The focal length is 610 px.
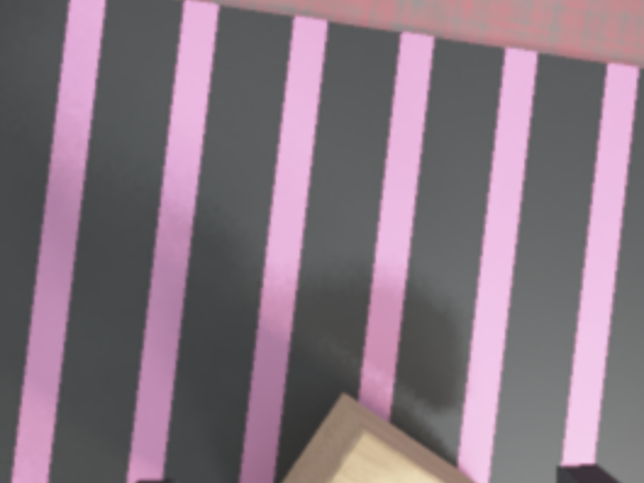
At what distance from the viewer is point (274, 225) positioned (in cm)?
22.0

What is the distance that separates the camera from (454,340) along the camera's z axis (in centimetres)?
22.0

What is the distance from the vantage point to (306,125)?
0.223m

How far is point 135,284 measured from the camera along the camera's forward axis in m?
0.216

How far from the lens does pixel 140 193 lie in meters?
0.218

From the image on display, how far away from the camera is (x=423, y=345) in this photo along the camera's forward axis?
0.219m

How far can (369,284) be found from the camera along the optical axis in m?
0.220

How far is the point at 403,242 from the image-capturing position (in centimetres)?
22.2

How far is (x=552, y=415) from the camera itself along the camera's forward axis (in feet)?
0.719
